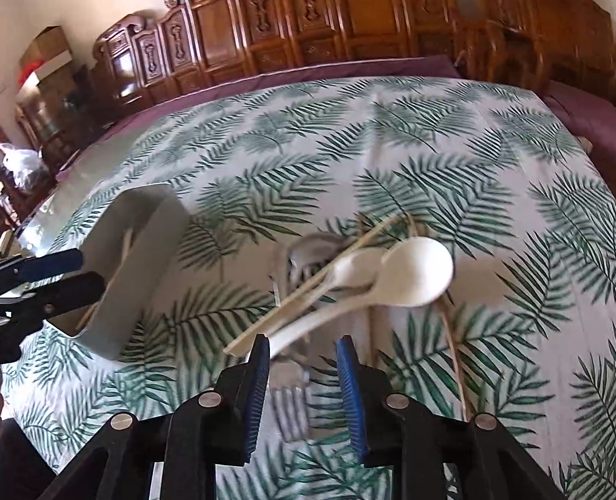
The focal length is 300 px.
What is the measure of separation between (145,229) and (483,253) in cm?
32.5

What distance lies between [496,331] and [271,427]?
180 millimetres

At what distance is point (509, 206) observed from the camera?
0.26 meters

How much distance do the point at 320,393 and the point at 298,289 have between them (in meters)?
0.08

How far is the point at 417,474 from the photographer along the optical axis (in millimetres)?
49

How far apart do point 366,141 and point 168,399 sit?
1.228 feet

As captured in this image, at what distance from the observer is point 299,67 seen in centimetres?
111.7

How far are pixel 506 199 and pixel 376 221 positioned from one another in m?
0.15

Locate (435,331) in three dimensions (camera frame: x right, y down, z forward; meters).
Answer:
(0.094, 0.059, 0.197)

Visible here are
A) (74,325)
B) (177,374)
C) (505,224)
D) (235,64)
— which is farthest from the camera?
(235,64)

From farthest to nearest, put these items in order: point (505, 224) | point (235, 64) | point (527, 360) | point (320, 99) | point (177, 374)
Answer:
point (235, 64), point (320, 99), point (505, 224), point (177, 374), point (527, 360)

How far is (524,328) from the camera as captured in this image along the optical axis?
177 mm

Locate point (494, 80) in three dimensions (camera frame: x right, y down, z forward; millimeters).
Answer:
(446, -419, 517)

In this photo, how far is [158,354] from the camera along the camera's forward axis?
0.23 metres

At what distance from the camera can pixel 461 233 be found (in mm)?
247

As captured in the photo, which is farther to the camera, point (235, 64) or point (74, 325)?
point (235, 64)

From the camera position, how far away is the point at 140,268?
0.27 metres

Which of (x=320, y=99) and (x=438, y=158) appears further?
(x=320, y=99)

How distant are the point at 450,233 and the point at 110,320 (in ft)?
1.08

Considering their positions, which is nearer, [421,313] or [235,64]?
[421,313]

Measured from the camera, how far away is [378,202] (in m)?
0.29

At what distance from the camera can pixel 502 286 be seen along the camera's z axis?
204 millimetres

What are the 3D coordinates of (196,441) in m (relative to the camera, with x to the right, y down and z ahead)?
(-0.028, 0.048, 0.059)
